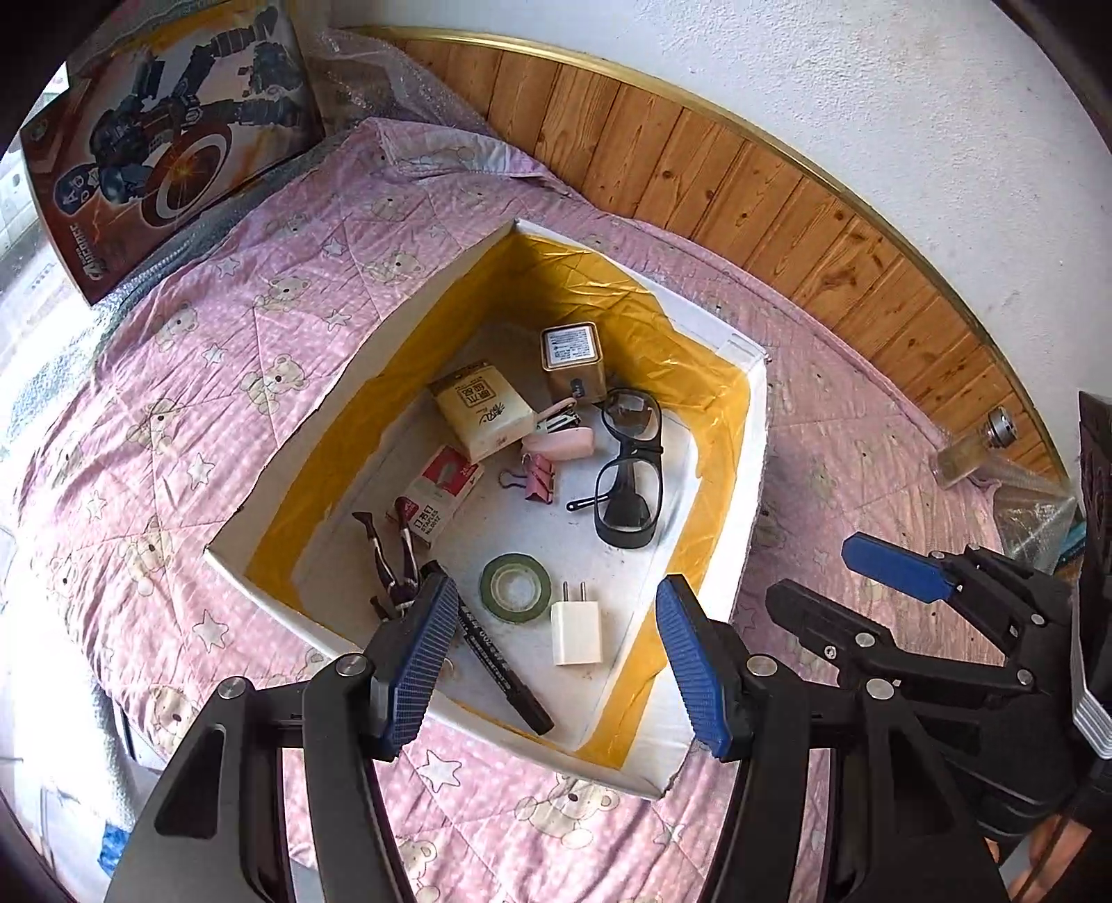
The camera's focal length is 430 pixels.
How far should the jaws open to grab the tape roll at (515, 587)? Roughly 0.05 m.
the depth at the tape roll at (515, 587)? The tape roll at (515, 587) sits about 0.28 m away.
